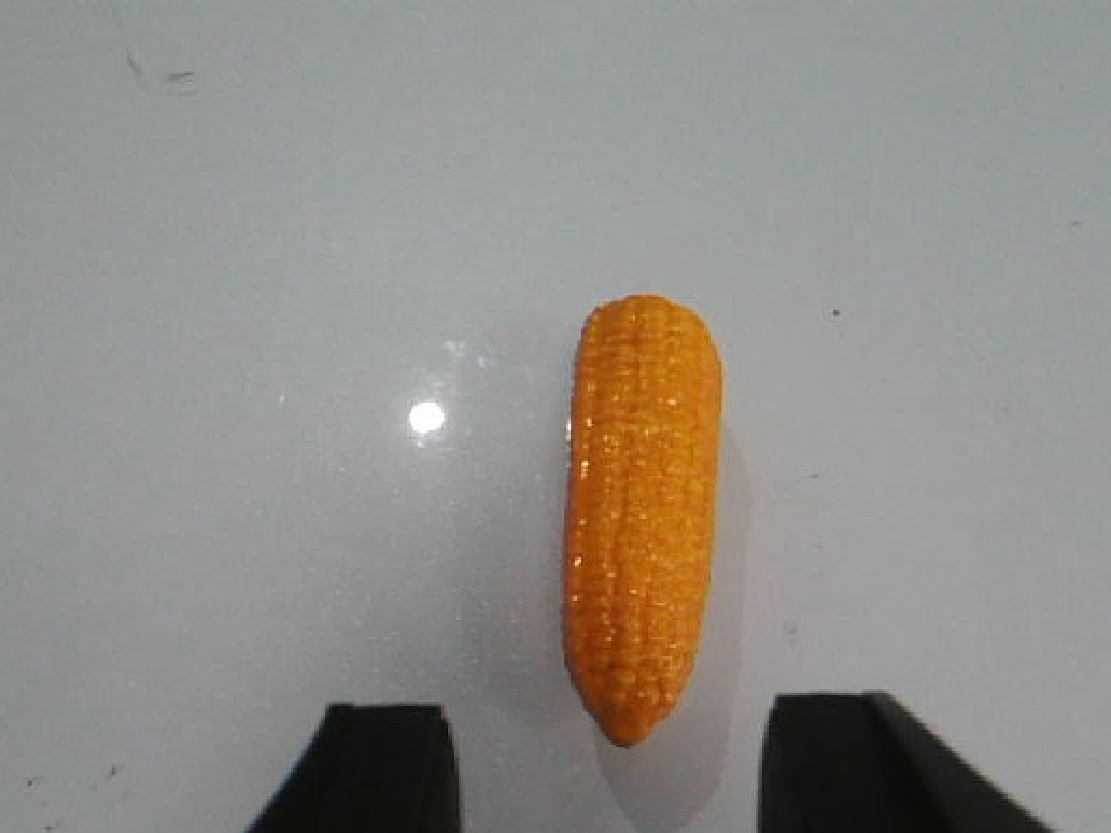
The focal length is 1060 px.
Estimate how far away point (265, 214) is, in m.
0.399
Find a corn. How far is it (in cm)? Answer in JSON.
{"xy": [649, 377], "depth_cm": 30.7}
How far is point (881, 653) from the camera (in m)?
0.311
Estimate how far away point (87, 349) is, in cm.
37.3
